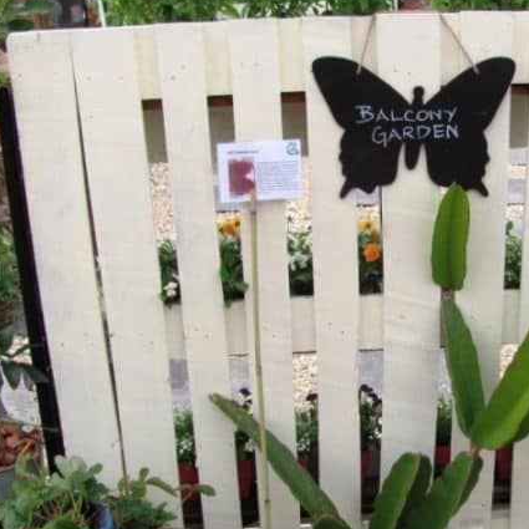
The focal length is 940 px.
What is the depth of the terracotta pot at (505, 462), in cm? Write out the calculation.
Edge pixels: (504, 447), (503, 482)
Real size ≈ 9.6 cm
Size in pixels = √((504 − 503)² + (482 − 447)²) = 35 px
Distance from the camera = focal length × real size / size in pixels = 940 × 9.6 / 35 = 257.8 cm
